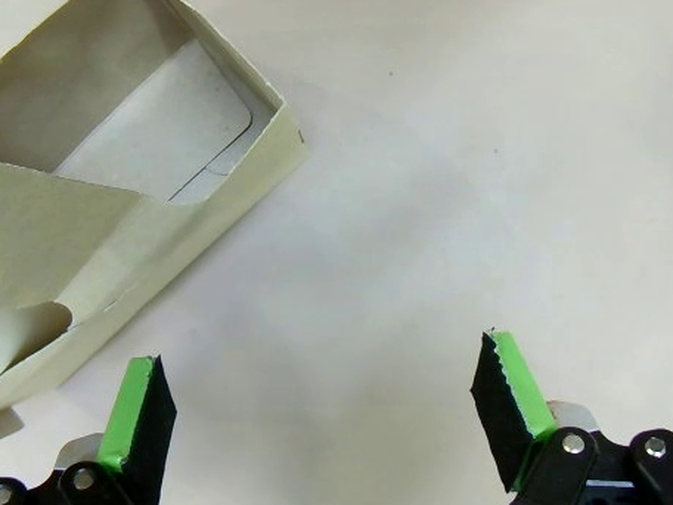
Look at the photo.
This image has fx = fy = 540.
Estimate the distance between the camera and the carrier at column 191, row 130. 24.1cm.
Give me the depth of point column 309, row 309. 23.7cm.
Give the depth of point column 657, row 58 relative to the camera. 22.7cm.
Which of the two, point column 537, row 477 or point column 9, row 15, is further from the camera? Point column 9, row 15.
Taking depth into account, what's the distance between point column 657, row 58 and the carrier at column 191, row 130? 23.8cm.
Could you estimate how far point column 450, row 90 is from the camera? 23.4cm.
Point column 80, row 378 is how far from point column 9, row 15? 21.1cm.
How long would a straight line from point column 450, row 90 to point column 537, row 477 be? 18.8cm.
